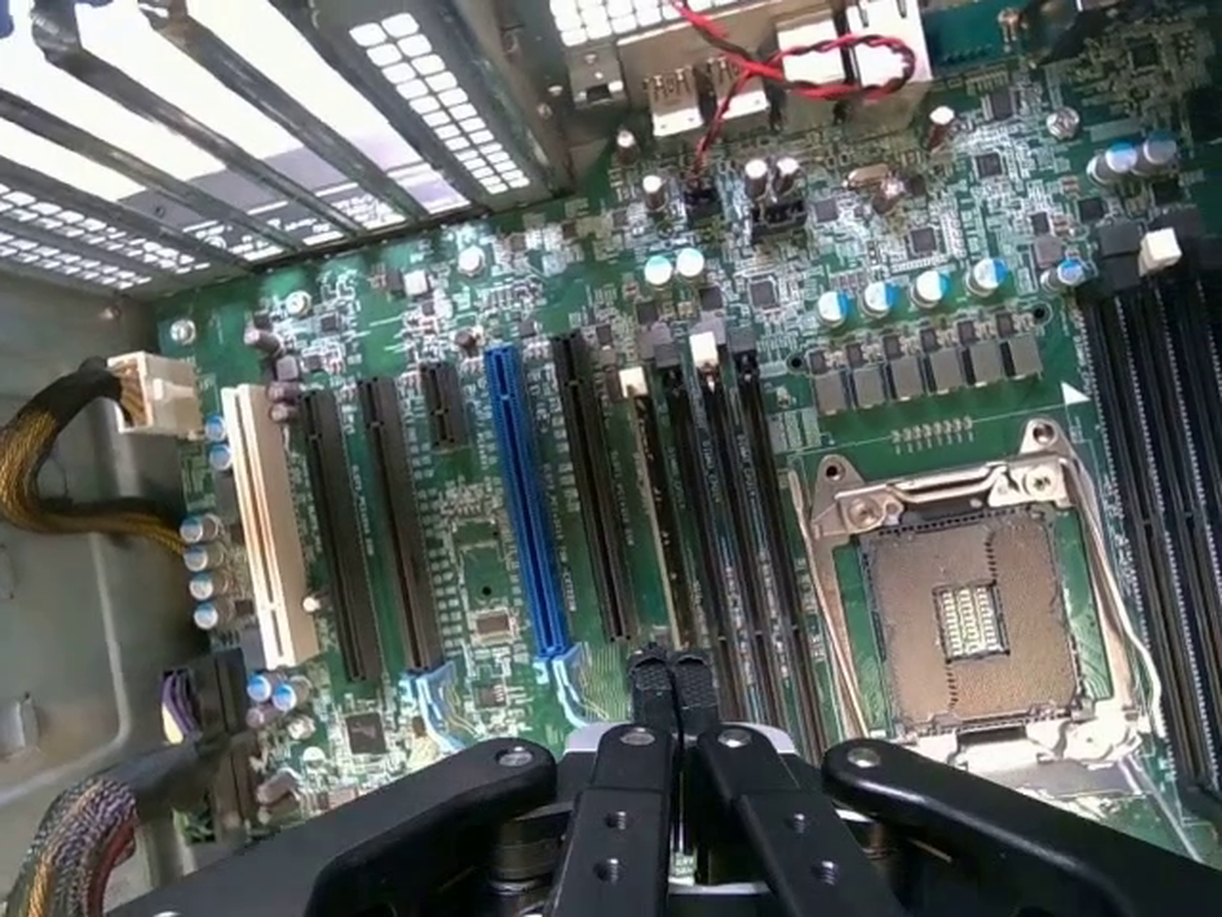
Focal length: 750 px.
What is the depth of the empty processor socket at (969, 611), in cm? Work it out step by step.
Real size ≈ 5.6 cm
Opposite edges: (951, 523), (992, 725)
Apparent size = sqrt((992 - 951)^2 + (725 - 523)^2) = 206 px
Distance from the camera = focal length * real size / apparent size = 750 * 5.6 / 206 = 20.4 cm
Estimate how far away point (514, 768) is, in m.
0.099
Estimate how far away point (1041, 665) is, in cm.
20.0
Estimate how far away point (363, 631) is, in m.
0.227
